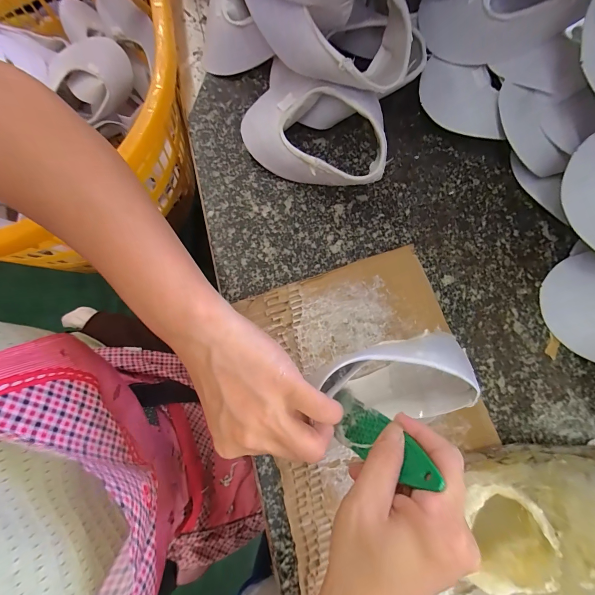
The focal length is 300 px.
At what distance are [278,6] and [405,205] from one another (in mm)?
209

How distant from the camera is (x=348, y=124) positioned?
349mm

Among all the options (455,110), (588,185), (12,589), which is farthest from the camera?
(455,110)

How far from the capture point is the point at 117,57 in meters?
0.543

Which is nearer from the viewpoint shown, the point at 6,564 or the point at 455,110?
the point at 6,564

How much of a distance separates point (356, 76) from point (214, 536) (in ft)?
1.671

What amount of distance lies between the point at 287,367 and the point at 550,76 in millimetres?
381

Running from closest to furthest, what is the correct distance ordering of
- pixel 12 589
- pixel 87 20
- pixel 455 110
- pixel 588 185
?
pixel 12 589, pixel 588 185, pixel 455 110, pixel 87 20

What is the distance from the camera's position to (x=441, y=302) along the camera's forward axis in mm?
311

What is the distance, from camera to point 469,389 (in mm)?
253

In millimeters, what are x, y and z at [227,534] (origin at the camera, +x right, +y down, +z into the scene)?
(-83, 279, 353)

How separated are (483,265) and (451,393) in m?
0.149

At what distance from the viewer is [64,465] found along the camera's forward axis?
195mm

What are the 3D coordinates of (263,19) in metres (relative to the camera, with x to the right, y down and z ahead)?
(-0.029, -0.233, 0.251)

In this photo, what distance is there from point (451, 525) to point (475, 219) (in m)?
0.302

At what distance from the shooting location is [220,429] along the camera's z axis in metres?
0.175

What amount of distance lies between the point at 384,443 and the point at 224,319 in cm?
12.1

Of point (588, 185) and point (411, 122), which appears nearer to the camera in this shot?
point (588, 185)

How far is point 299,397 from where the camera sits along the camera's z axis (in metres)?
0.167

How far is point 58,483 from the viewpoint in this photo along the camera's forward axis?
188mm

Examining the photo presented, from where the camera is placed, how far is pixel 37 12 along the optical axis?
0.579 meters

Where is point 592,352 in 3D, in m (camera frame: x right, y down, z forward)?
(0.290, 0.054, 0.295)

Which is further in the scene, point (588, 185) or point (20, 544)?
point (588, 185)
